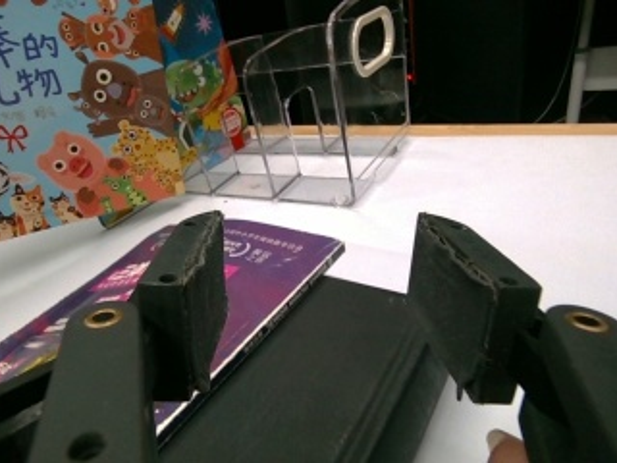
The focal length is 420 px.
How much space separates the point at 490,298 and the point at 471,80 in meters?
1.749

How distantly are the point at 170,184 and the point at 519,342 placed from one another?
0.372 meters

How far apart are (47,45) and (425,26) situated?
1722 mm

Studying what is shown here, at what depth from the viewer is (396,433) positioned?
0.146 meters

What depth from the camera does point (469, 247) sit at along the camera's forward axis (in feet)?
0.289

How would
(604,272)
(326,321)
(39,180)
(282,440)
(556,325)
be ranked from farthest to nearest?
(39,180), (604,272), (326,321), (282,440), (556,325)

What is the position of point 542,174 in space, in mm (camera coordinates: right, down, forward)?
(179, -44, 330)

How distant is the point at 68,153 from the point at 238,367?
27.4cm

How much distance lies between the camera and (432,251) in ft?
0.313

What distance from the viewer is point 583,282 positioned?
9.04 inches

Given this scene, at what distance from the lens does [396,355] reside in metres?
0.165

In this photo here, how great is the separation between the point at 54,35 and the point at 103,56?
0.037 m

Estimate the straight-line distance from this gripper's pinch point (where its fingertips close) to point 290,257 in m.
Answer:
0.113

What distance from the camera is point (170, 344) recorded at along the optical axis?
0.074 meters

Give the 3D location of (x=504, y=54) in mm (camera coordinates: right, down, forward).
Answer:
(675, -611, 1482)

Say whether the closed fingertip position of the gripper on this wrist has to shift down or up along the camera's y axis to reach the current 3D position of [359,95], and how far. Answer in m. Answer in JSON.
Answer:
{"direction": "up", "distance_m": 0.118}

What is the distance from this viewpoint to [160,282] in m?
0.071

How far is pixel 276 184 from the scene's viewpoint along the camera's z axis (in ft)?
1.327

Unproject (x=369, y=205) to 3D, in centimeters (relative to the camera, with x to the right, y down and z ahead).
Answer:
(4.9, -2.1, 34.4)

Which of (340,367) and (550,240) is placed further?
(550,240)

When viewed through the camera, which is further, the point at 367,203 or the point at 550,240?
the point at 367,203

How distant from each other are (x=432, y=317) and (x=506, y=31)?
5.392 ft

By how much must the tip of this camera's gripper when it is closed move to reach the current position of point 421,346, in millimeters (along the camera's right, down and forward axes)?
(42, 39, 55)

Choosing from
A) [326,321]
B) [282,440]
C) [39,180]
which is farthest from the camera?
[39,180]

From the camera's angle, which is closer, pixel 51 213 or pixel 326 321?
pixel 326 321

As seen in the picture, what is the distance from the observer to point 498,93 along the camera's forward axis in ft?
5.105

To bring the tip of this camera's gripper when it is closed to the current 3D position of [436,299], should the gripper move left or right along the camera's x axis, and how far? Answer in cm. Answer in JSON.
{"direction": "right", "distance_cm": 2.6}
